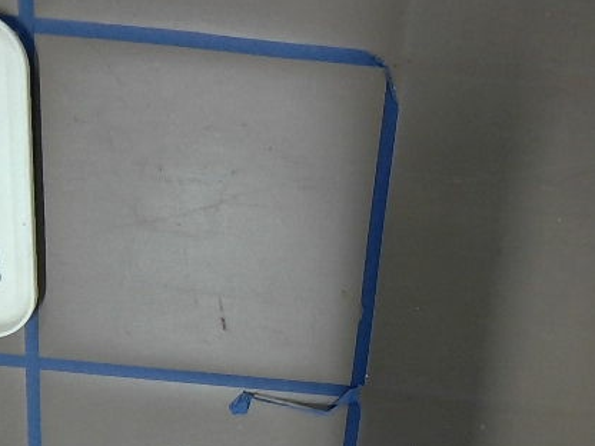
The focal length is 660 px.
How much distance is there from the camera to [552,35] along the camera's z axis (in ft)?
1.370

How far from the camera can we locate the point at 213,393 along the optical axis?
0.499 meters

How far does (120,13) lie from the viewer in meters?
0.434

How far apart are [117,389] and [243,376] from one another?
9.5 cm

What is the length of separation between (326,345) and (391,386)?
5.8cm

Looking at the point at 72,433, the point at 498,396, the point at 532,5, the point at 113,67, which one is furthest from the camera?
the point at 72,433

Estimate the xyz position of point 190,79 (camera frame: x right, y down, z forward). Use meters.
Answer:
(-0.069, -0.094, 0.442)

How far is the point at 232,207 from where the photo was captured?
462 mm

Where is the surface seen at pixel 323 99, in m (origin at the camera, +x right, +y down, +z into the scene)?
(0.018, -0.082, 0.438)

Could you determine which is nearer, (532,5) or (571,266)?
(532,5)

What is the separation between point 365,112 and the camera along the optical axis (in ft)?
1.439

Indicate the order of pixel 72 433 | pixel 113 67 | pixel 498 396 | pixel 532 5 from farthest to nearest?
pixel 72 433 → pixel 498 396 → pixel 113 67 → pixel 532 5

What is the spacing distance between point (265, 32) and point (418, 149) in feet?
0.413

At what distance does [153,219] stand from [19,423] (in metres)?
0.196

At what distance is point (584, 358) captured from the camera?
1.547 feet

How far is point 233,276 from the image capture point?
47.4cm

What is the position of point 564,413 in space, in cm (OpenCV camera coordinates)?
(20.0, 14.3, 48.4)

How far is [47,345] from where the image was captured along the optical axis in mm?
498

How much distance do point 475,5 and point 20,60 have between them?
0.964 feet

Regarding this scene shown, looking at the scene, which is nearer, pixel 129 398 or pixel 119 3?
pixel 119 3

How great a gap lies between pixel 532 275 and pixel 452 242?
0.062 meters

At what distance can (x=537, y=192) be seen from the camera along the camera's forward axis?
0.443 metres

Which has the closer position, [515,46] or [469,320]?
[515,46]
